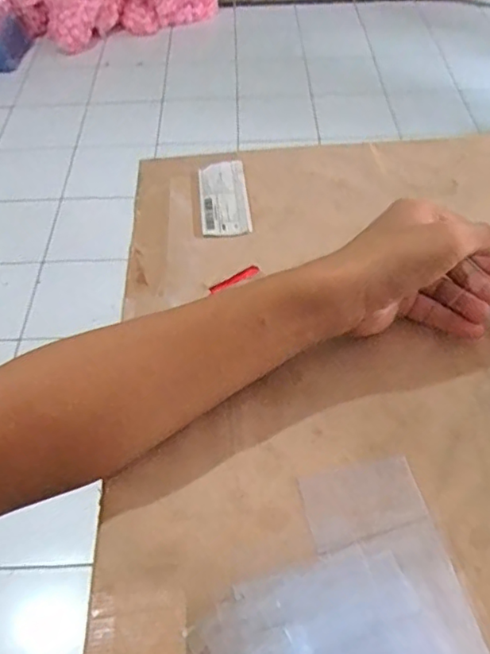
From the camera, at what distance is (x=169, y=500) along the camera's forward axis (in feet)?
1.032

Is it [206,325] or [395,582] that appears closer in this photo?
[395,582]

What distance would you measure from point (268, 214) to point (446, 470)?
0.857 ft

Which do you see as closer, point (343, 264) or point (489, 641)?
point (489, 641)

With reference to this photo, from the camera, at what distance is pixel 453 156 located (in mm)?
519

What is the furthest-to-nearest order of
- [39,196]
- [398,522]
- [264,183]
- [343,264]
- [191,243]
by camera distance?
[39,196]
[264,183]
[191,243]
[343,264]
[398,522]

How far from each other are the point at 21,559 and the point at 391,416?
1203 millimetres

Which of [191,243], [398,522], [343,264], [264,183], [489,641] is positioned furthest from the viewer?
[264,183]

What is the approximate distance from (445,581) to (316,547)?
0.212ft

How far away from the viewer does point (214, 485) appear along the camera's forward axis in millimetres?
317

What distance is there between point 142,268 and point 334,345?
163 mm

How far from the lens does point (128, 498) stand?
0.320m

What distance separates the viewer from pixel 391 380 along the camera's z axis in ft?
1.188

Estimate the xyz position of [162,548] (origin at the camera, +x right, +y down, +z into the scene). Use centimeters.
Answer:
(-4.3, 11.5, 29.6)

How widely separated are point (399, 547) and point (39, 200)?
2224mm

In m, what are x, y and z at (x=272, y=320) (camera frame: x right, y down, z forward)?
(0.016, -0.004, 0.317)

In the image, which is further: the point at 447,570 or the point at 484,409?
the point at 484,409

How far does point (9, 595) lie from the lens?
1234 millimetres

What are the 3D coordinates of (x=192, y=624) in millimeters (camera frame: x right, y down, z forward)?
(-25, 142, 272)

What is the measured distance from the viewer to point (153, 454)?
0.328 metres

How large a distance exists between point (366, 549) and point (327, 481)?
41 millimetres

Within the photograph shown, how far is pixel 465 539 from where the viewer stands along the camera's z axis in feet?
0.951

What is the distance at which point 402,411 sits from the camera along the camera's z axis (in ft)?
1.118
